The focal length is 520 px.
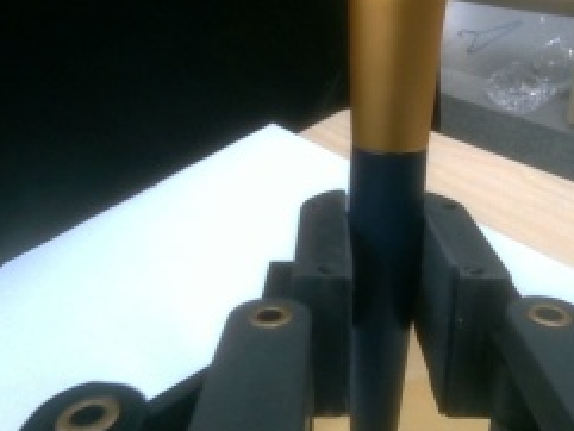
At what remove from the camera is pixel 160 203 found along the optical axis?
16.25 inches

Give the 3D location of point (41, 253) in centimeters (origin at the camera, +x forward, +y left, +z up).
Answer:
(39.3, 17.7, -2.7)

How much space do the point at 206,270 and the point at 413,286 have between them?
0.839 feet

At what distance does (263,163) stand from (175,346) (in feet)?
0.60

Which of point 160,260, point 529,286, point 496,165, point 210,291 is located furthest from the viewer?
point 496,165

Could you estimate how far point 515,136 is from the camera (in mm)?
1546

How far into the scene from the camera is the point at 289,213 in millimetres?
365

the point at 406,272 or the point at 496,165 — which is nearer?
the point at 406,272

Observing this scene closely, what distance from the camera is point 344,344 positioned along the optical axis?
7.5cm

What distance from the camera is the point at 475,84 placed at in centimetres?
177.6

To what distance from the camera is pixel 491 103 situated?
5.405ft

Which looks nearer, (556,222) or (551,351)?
(551,351)

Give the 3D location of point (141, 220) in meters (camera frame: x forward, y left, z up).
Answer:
(0.399, 0.108, -0.003)

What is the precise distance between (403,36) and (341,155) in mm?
366

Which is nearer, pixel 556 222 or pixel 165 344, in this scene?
pixel 165 344

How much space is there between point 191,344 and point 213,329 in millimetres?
14

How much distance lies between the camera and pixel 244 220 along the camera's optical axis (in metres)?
0.37

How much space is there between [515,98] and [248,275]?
1588 millimetres

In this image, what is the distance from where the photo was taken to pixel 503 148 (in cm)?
157.3

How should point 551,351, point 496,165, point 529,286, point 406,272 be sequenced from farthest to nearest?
point 496,165
point 529,286
point 406,272
point 551,351

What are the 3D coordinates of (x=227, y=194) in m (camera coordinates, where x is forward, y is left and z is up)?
(0.402, 0.045, 0.017)

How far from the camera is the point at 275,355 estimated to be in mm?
62

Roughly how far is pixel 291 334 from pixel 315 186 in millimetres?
322
